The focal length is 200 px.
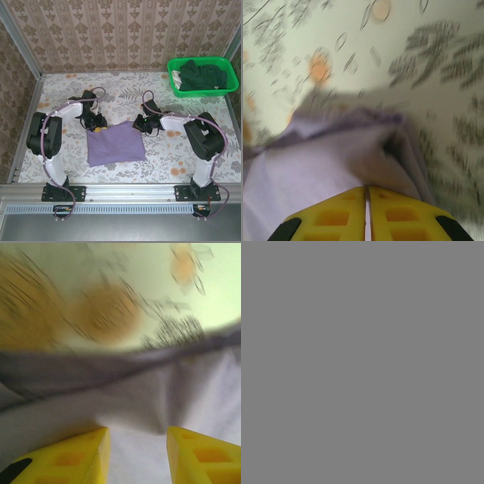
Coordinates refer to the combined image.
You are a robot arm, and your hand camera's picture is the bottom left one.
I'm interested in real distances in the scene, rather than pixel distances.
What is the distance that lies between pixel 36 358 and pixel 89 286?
0.126 ft

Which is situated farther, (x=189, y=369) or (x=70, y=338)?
(x=189, y=369)

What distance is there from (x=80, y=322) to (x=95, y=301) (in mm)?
11

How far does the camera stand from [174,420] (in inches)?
4.69

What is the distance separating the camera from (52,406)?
0.087m

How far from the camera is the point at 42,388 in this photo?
9.5 centimetres

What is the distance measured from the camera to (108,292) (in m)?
0.086

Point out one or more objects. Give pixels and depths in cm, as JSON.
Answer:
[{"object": "purple shirt", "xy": [173, 388], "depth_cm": 11.1}]

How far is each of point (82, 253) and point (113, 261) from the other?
0.50 inches

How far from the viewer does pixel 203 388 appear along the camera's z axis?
4.53 inches

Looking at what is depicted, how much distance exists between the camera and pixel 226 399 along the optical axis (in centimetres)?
13.4

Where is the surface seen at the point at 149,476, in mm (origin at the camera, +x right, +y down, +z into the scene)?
(20, 80, 136)

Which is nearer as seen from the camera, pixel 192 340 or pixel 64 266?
pixel 64 266

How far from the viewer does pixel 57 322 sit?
0.084 metres

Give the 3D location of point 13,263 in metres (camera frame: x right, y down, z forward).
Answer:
(-0.037, -0.035, 0.070)

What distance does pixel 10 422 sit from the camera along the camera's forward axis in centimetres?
8.0

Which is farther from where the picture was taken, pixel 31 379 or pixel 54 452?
pixel 31 379

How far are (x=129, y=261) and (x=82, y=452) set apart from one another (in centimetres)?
7.8
